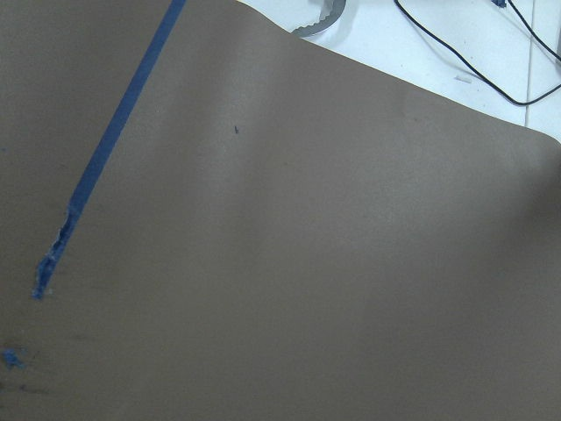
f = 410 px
Let me know the depth of the surface at (387, 124). No need to be exact. By my estimate, the surface at (387, 124) is 34 cm from the camera.
Estimate the camera's range to the surface at (244, 181). No need to be exact. The surface at (244, 181) lies at roughly 29 cm from the camera.
The surface at (408, 324) is how far from the camera? No need to be exact. The camera sees the surface at (408, 324) at a depth of 29 cm.
How far away from the viewer does the surface at (201, 304) sit? No need to be exact. From the lens, the surface at (201, 304) is about 26 cm away.
how far away is the surface at (213, 144) from the camera in this shot
No need to be exact. By my estimate, the surface at (213, 144) is 30 cm from the camera.
Can you measure the surface at (213, 144) to the surface at (547, 377)? No need to be exact. The direct distance between the surface at (213, 144) and the surface at (547, 377) works out to 30 cm.
